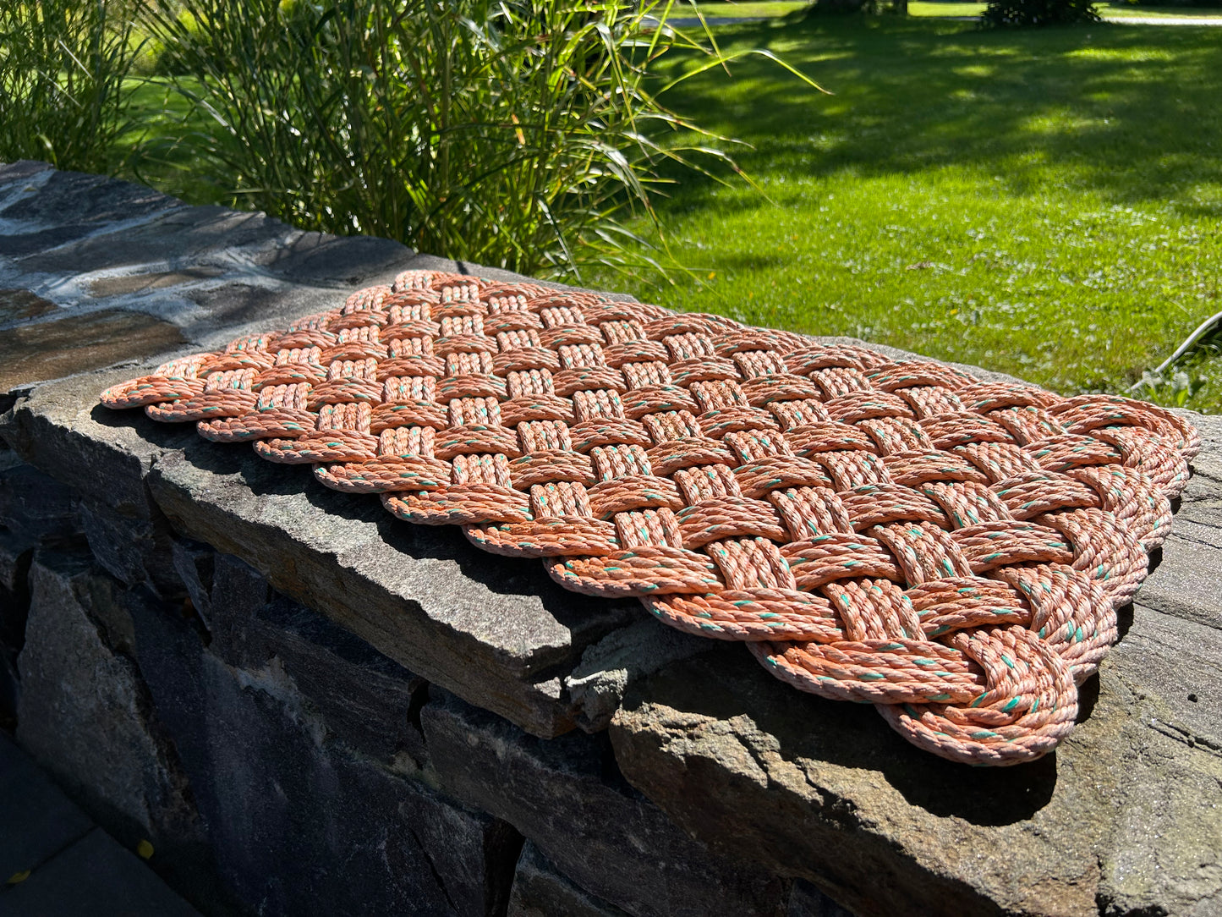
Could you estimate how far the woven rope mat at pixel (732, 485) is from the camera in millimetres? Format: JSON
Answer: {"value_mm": 821}
